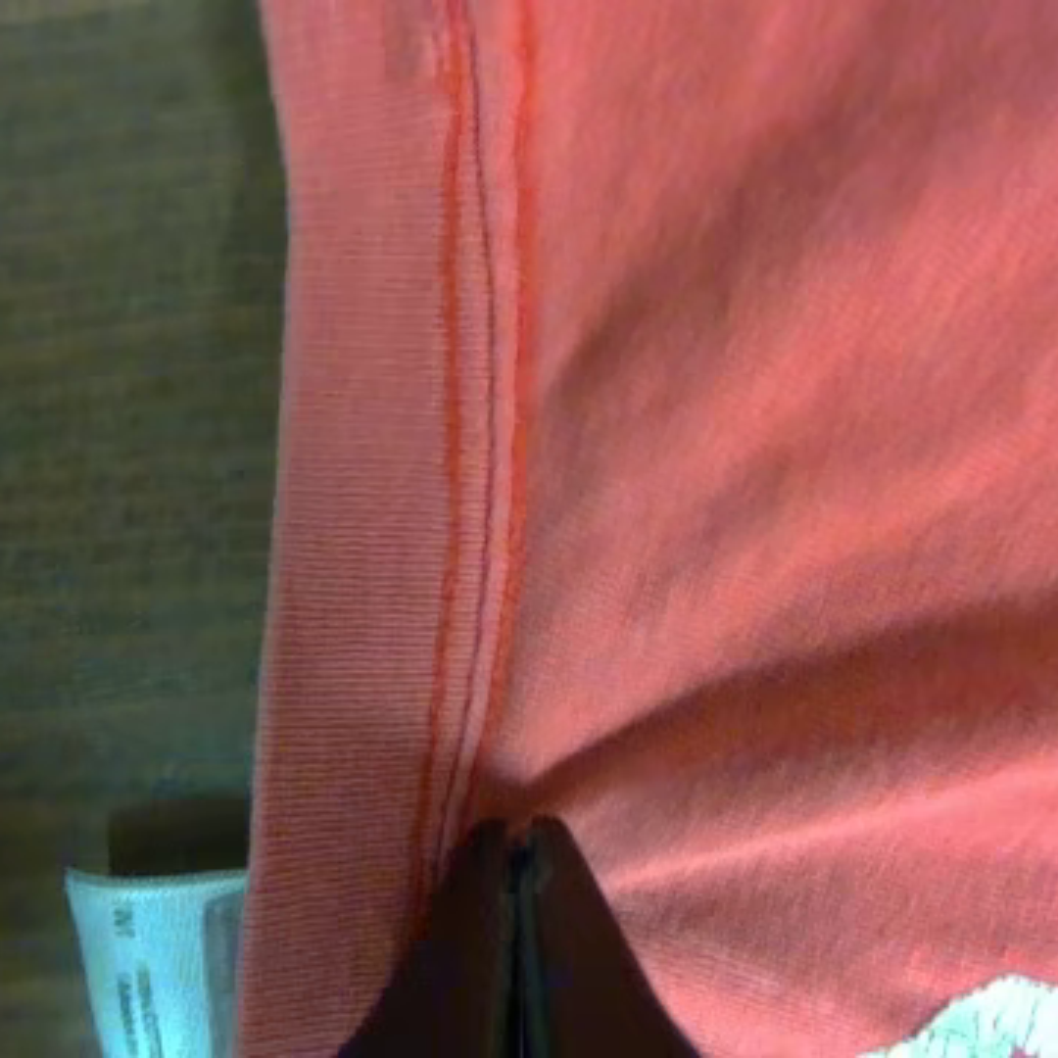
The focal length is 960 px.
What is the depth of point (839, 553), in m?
0.098
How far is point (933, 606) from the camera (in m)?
0.098
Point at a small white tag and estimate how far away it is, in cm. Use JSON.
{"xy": [157, 924], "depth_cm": 10.1}
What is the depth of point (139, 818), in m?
0.103
